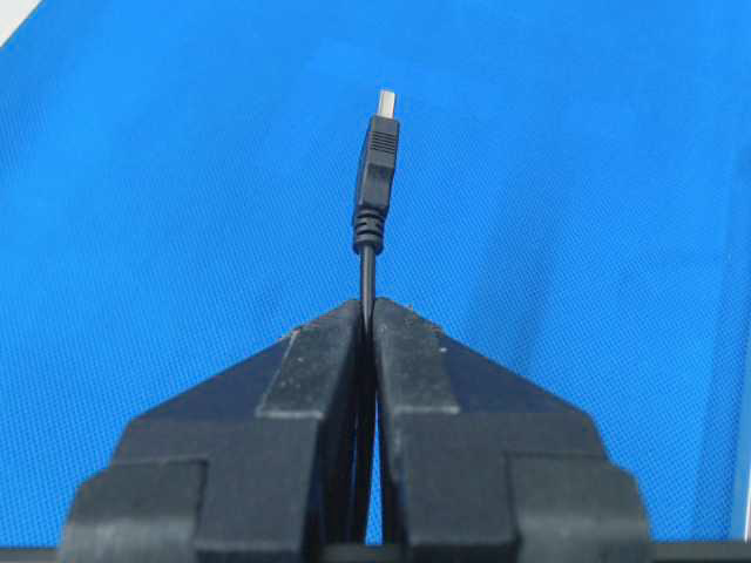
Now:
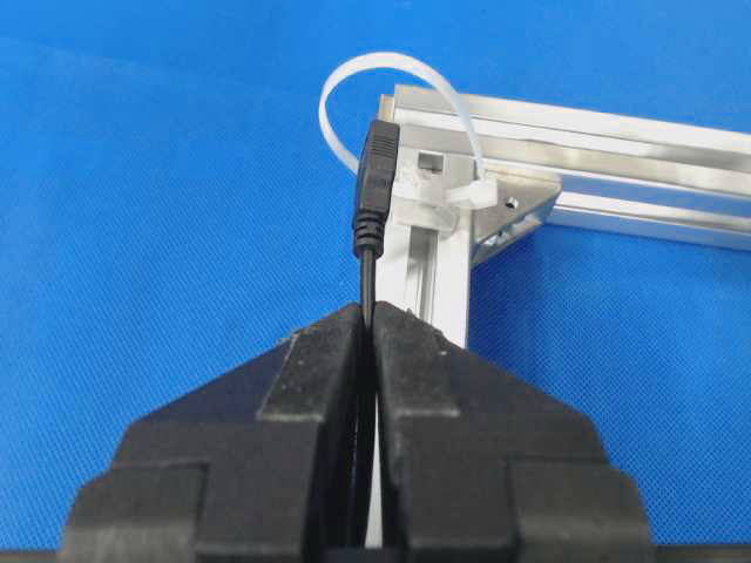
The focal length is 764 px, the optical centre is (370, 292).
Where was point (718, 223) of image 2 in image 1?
out of view
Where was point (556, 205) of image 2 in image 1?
out of view
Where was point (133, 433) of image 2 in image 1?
on the gripper
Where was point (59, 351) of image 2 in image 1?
[486, 273]
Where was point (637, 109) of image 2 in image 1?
out of view
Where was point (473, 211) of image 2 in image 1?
out of view
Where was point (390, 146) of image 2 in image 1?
moved
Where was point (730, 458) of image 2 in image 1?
out of view
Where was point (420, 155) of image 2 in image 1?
out of view
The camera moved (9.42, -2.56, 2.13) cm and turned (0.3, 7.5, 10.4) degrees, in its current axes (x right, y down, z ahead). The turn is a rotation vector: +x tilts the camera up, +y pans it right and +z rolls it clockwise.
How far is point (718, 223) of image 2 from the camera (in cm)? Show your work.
Match in image 1: out of view, so can't triangulate
Estimated depth ≈ 24.1 cm
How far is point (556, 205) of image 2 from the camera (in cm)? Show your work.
Match in image 1: out of view, so can't triangulate
Estimated depth ≈ 24.3 cm
